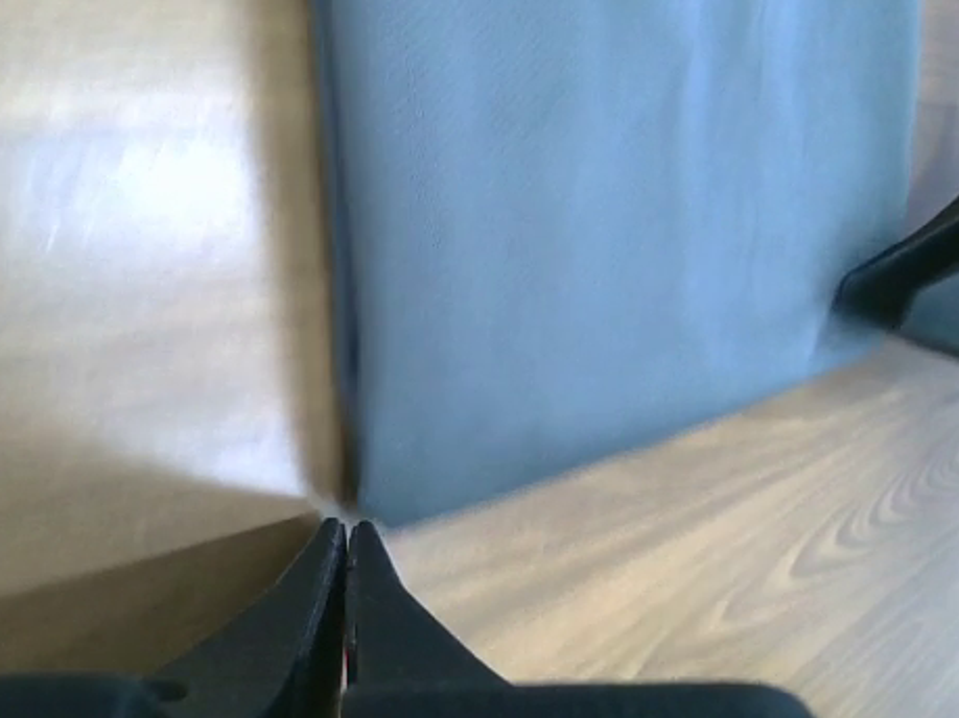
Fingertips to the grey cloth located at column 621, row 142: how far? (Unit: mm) 111
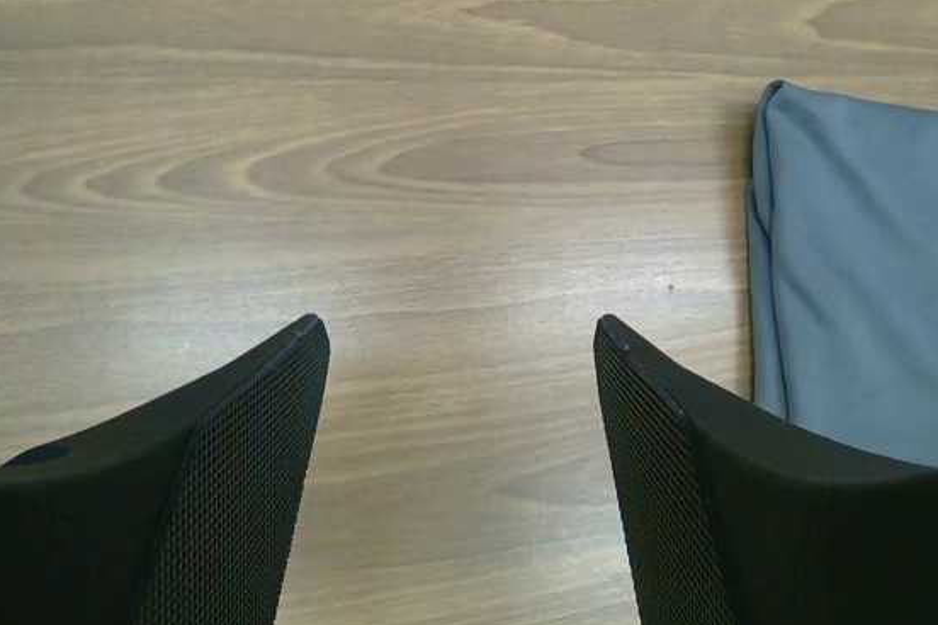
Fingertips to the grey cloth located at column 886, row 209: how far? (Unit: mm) 295
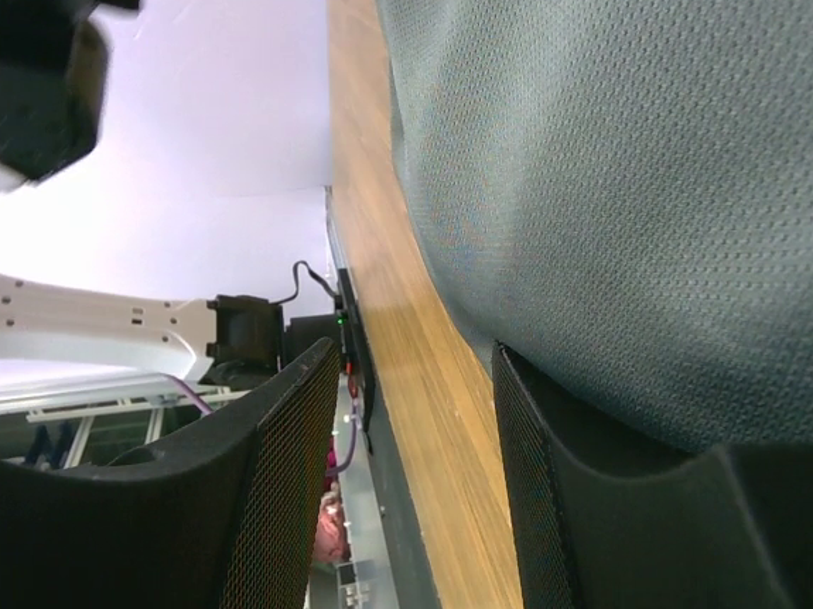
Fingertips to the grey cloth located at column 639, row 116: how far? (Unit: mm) 88
